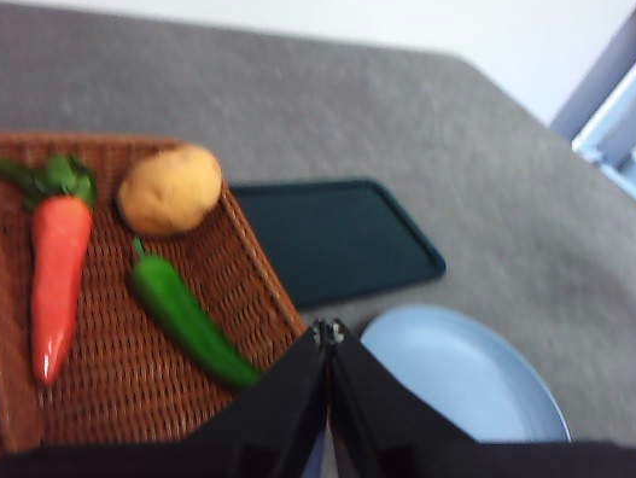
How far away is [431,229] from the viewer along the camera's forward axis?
65.9 centimetres

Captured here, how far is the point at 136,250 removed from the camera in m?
0.41

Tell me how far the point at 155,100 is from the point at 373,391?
60.2cm

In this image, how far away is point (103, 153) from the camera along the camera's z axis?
454mm

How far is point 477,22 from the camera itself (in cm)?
118.0

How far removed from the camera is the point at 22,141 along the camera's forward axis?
41.3 centimetres

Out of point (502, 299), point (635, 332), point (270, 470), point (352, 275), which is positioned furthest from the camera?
point (635, 332)

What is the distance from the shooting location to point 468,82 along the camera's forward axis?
110.1 cm

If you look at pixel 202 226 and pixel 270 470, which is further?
pixel 202 226

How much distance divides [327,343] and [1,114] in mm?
520

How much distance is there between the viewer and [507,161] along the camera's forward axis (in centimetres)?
88.9

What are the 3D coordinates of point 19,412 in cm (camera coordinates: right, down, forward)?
(-15.9, 9.2, 29.8)

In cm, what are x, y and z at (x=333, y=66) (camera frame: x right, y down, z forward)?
(2.6, -28.4, 89.8)

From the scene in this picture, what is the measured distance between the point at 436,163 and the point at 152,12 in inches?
18.05

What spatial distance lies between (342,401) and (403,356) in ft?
1.33

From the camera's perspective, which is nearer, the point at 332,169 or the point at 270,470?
the point at 270,470

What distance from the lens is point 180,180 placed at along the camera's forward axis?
0.42m

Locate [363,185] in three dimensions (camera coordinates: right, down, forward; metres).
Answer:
(0.056, -0.066, 0.666)

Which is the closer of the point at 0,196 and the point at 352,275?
the point at 0,196

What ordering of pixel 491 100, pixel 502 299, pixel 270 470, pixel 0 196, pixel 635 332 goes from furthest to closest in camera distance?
pixel 491 100
pixel 635 332
pixel 502 299
pixel 0 196
pixel 270 470

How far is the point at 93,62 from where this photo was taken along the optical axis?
0.64 m

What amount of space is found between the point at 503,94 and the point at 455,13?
195 mm

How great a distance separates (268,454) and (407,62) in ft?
3.48
